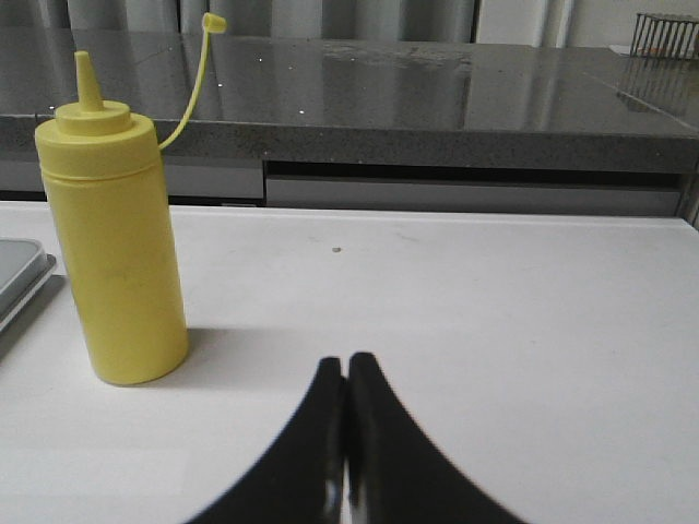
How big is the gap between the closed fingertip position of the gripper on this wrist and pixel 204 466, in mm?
221

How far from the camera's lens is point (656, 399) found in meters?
0.358

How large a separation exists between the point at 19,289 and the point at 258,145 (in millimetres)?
259

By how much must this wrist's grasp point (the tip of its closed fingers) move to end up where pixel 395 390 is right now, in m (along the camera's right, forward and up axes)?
(0.030, 0.242, -0.062)

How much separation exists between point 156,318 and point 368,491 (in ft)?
0.964

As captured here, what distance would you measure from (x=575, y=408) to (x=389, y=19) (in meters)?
0.945

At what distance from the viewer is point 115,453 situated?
307 mm

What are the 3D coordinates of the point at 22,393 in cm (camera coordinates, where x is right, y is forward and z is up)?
(-20.5, 34.4, -9.1)

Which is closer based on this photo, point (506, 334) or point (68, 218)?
point (68, 218)

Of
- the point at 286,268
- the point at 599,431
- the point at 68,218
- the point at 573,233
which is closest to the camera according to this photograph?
the point at 68,218

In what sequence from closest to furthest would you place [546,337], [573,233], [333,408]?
[333,408]
[546,337]
[573,233]

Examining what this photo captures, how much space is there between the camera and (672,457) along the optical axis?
31.5cm

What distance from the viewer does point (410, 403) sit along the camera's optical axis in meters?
0.348

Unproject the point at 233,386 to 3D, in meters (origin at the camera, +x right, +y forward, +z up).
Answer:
(-0.074, 0.355, -0.091)

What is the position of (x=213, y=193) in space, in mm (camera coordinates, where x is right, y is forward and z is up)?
(-149, 604, 62)

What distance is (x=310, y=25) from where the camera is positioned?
1.103 m

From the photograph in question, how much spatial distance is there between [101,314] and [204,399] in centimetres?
8.3

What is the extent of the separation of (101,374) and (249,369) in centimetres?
9.5

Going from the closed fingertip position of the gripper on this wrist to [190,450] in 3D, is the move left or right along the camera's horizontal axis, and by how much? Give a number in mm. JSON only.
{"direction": "left", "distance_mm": 92}

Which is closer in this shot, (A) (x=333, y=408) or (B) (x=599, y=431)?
(A) (x=333, y=408)

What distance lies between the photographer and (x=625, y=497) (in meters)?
0.291

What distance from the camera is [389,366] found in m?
0.379

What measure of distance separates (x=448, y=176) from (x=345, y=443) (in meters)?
0.549

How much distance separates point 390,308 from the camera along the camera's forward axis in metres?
0.440

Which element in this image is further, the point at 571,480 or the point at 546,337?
the point at 546,337

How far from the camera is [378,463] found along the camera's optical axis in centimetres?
7.4

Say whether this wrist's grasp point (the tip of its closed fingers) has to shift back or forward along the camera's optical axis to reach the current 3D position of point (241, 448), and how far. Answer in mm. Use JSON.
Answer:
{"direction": "forward", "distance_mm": 197}
